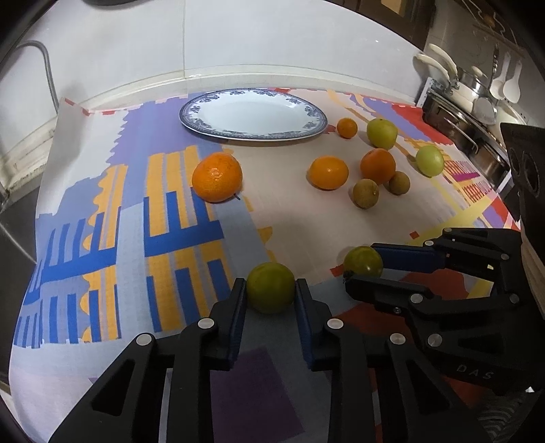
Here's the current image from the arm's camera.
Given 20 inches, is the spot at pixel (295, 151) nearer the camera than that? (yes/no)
yes
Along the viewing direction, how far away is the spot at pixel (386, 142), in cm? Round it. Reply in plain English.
The depth of the spot at pixel (386, 142) is 25 centimeters.
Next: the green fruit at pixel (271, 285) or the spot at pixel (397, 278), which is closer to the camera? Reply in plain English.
Of the spot at pixel (397, 278) and the green fruit at pixel (271, 285), the one nearer the lens is the green fruit at pixel (271, 285).
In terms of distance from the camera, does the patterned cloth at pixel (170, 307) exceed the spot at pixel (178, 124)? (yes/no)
no
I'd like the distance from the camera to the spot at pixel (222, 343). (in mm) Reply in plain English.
The range from the camera to the spot at pixel (222, 343) is 69 millimeters.
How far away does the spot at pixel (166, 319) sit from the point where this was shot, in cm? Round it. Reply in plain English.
From the viewpoint of this photo, the spot at pixel (166, 319) is 11 centimeters away.
